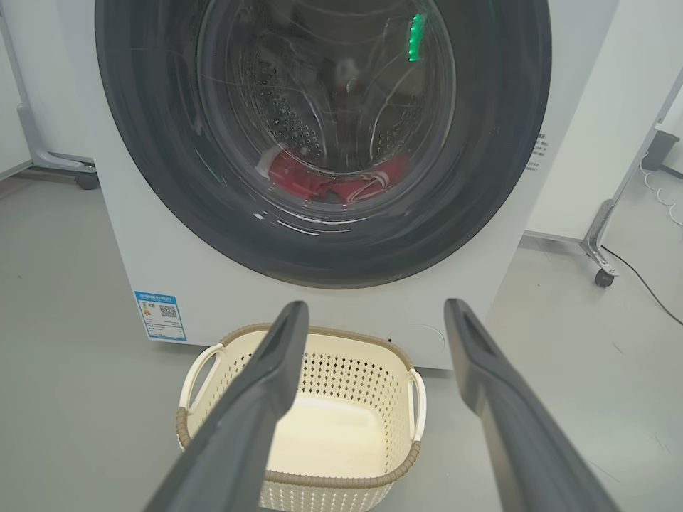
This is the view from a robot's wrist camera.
Is the separation between the point at (x=103, y=18) and the camera under 84 cm? Write 1 for yes and 0 for no.
1
Which is at less depth: the point at (x=504, y=104) or the point at (x=355, y=299)?
point at (x=504, y=104)
the point at (x=173, y=200) or the point at (x=558, y=377) nearer to camera
point at (x=173, y=200)
